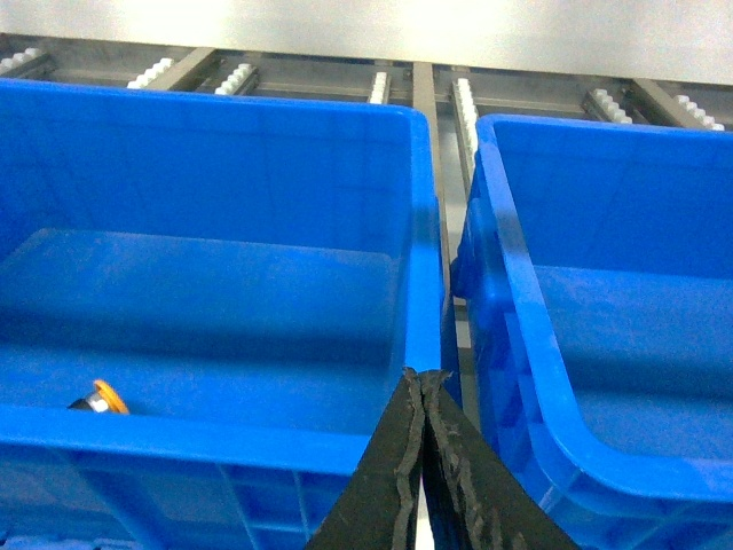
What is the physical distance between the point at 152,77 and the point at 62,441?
0.94 m

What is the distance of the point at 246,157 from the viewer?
1.382 feet

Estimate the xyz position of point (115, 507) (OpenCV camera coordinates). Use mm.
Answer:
(-115, 99, 203)

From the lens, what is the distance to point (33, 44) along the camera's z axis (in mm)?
980

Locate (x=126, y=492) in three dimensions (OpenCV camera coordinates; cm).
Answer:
(-10.5, 8.9, 19.5)

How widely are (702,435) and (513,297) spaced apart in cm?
26.8

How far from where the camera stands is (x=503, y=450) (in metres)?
0.25

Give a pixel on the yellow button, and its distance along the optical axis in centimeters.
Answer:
(102,399), 32.5 centimeters

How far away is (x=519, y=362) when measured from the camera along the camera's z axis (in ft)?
0.71

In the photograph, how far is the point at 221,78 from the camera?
95.7 cm

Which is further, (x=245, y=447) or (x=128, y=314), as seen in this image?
(x=128, y=314)

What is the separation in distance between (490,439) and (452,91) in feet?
2.71

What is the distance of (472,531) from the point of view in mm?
63

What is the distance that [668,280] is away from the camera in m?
0.48

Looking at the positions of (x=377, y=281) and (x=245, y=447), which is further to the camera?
(x=377, y=281)

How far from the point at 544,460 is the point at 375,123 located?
0.983 ft

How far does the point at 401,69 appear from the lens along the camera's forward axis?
963 mm

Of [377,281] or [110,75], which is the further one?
[110,75]
